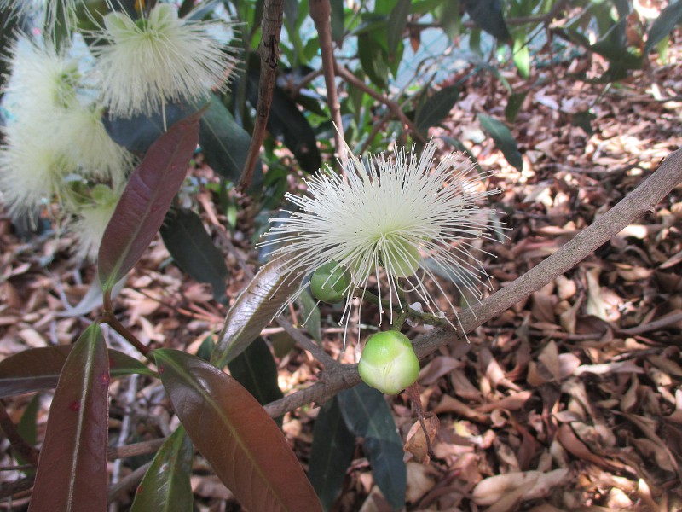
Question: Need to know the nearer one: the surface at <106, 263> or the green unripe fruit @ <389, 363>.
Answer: the green unripe fruit @ <389, 363>

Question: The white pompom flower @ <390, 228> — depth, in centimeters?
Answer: 18.9 cm

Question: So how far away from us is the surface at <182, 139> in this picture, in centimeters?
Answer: 19.3 cm

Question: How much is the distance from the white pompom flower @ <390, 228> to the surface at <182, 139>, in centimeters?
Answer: 7.5 cm

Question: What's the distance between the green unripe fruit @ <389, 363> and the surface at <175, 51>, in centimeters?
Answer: 18.3 cm

